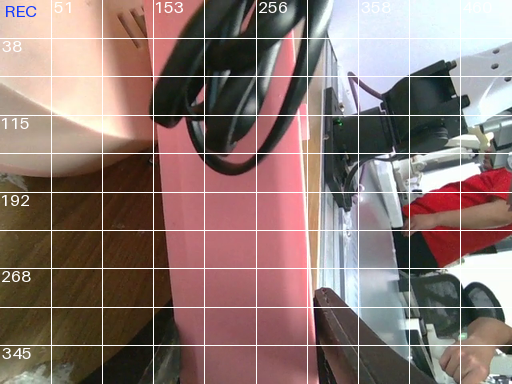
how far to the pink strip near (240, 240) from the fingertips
roughly 34 mm
